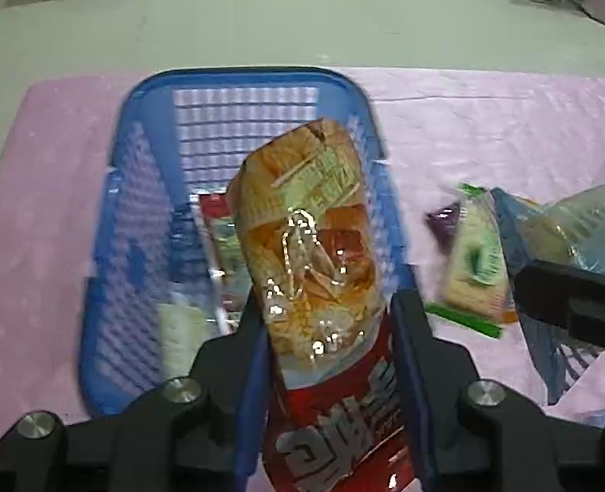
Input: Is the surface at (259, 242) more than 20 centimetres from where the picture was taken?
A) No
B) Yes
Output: A
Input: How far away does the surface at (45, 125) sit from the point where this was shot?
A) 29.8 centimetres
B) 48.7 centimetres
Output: B
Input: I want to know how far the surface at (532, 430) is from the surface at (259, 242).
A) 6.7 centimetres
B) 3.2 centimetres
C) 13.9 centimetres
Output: A
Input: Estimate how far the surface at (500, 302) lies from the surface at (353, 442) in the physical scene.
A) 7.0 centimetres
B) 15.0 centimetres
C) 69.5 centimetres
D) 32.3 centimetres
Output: D
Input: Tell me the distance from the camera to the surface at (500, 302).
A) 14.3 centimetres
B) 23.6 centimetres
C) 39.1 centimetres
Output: C
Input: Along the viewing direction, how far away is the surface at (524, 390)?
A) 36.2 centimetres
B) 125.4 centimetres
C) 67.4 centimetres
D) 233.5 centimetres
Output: A
